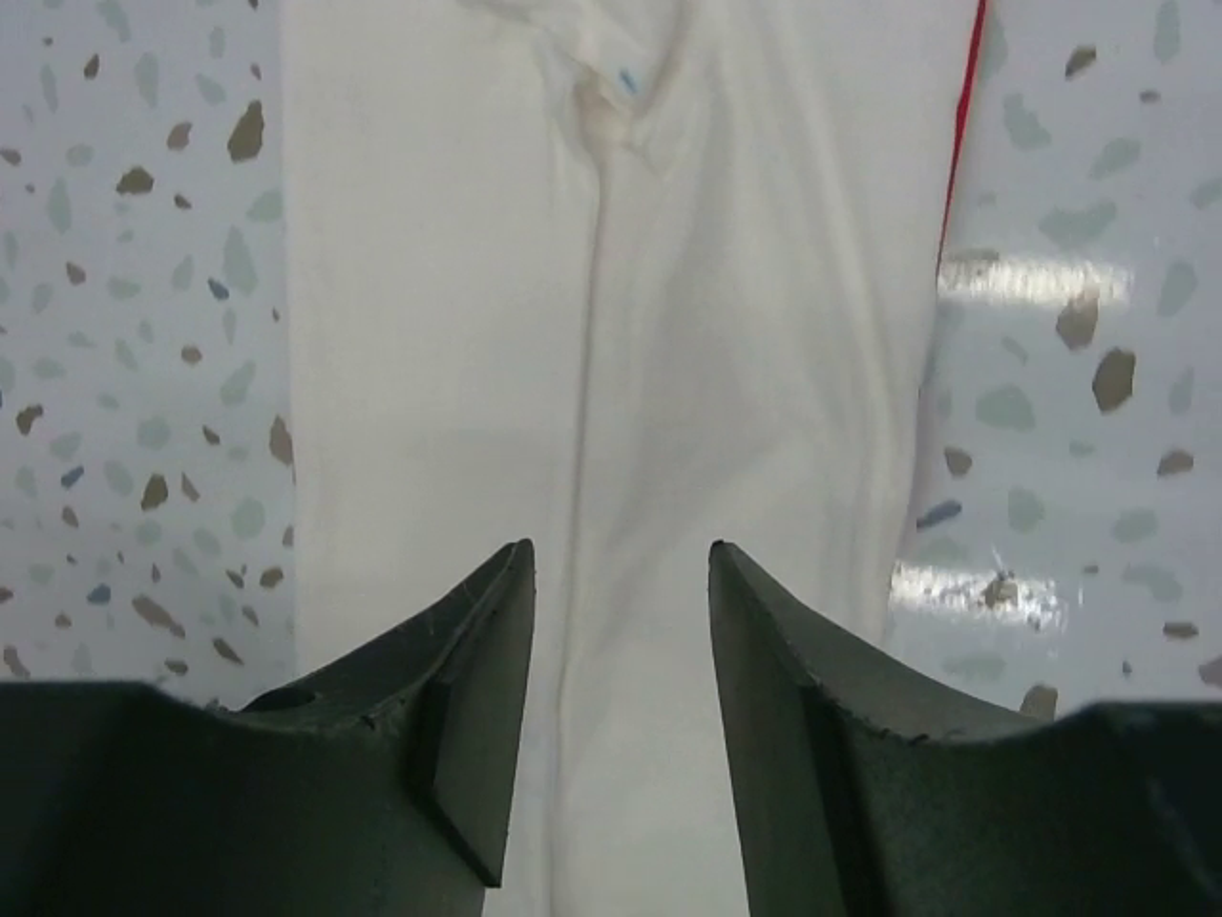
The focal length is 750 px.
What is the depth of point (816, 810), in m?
0.07
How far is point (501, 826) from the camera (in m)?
0.11
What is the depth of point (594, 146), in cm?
26.6
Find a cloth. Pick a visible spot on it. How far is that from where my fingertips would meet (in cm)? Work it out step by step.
Where the fingertips would meet: pixel (619, 560), depth ≈ 14.9 cm
Cloth: pixel (613, 243), depth ≈ 27.0 cm
Ahead = object depth - fingertip depth = 27.0 - 14.9 = 12.1 cm
Right of the fingertips ≈ -0.3 cm
Down from the fingertips ≈ -10.0 cm
Distance = √(ahead² + right² + down²) = √(12.1² + (-0.3)² + (-10.0)²) = 15.7 cm
